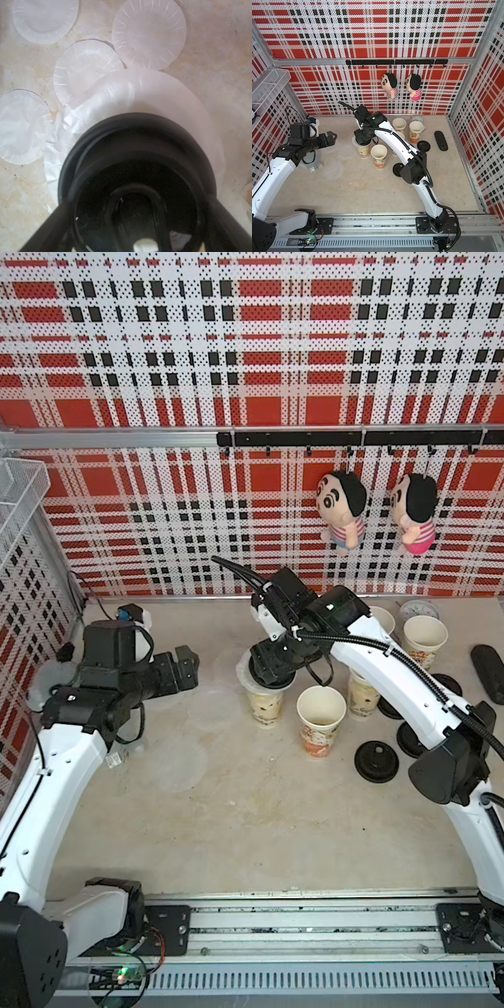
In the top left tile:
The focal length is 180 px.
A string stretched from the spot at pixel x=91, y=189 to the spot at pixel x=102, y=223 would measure 19mm.
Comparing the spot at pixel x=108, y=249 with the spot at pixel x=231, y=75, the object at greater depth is the spot at pixel x=231, y=75.
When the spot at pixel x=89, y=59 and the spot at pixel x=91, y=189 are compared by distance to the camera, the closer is the spot at pixel x=91, y=189.
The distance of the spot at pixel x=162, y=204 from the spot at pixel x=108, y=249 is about 35mm.
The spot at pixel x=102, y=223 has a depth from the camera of 96mm.
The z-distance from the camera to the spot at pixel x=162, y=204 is 91mm.
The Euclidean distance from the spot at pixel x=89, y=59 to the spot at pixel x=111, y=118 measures 226mm.
